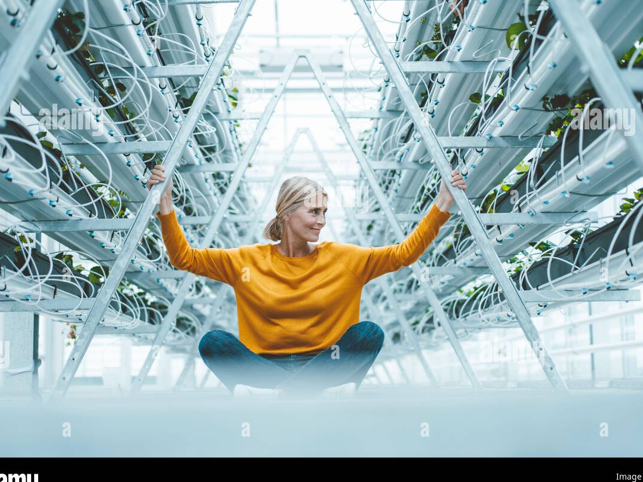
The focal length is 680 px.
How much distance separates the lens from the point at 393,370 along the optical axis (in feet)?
64.7

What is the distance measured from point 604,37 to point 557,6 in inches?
19.7

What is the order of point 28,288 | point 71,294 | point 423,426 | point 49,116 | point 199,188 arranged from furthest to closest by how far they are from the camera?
1. point 199,188
2. point 71,294
3. point 28,288
4. point 49,116
5. point 423,426

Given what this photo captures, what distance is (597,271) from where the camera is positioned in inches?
110

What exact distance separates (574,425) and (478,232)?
3.87 feet

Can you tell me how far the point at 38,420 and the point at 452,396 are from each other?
1.39m

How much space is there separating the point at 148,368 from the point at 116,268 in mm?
1986

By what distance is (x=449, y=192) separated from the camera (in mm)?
2252

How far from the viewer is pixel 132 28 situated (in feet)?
7.88

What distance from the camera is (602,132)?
205 centimetres

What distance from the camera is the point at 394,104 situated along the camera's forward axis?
3.83m

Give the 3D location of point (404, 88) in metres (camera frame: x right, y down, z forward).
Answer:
(0.30, -0.55, 2.46)

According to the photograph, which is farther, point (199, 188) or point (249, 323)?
point (199, 188)

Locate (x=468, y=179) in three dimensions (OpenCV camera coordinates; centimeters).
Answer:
(78, -32, 358)

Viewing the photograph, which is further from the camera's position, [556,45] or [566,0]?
[556,45]

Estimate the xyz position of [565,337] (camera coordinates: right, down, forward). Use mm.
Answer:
(2865, 1141, 8023)

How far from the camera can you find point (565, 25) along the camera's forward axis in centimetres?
134

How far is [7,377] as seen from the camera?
204 inches

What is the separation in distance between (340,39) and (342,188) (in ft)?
5.57

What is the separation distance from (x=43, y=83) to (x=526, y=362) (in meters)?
7.84

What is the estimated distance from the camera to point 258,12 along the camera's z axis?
7.47 meters

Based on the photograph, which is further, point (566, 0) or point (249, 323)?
point (249, 323)

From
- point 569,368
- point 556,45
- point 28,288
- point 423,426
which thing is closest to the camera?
point 423,426
